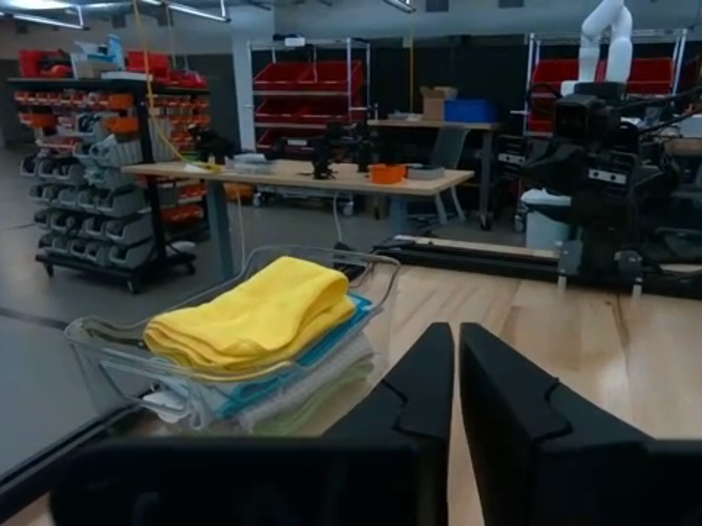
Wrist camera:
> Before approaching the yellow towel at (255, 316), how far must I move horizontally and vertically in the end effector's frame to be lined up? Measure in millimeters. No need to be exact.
Left: 151 millimetres and down: 119 millimetres.
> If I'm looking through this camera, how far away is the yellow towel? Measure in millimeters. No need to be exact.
400 millimetres.
